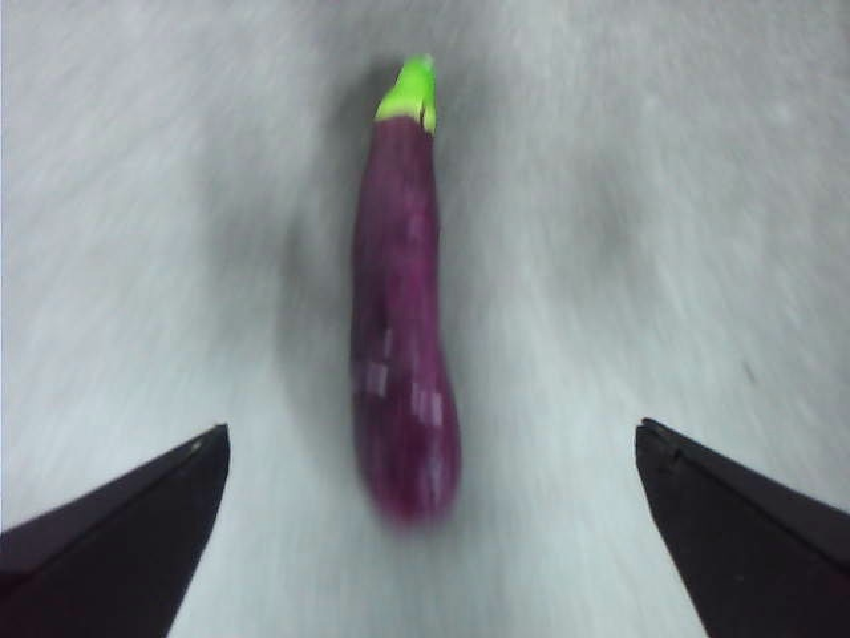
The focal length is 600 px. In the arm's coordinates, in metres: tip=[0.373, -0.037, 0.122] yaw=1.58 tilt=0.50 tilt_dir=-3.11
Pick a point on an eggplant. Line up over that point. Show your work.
Eggplant: at (403, 399)
Spot straight below the gripper: (438, 429)
Offset right in the picture ≈ -0.012 m
Offset up in the picture ≈ 0.010 m
Picture right, in the arm's axes = (cos(yaw), sin(yaw)) = (cos(1.58), sin(1.58)) = (-0.009, 1.000)
Picture up, in the arm's axes = (-sin(yaw), cos(yaw)) = (-1.000, -0.009)
Move = offset right × picture right + offset up × picture up = -0.012 × (-0.009, 1.000) + 0.010 × (-1.000, -0.009) = (-0.010, -0.012) m
Target = tip + move = (0.373, -0.037) + (-0.010, -0.012) = (0.363, -0.049) m
Distance to move = √((-0.010)² + (-0.012)²) = 0.016 m
Lined up already (within 0.02 m)? 0.016 < 0.02, so yes
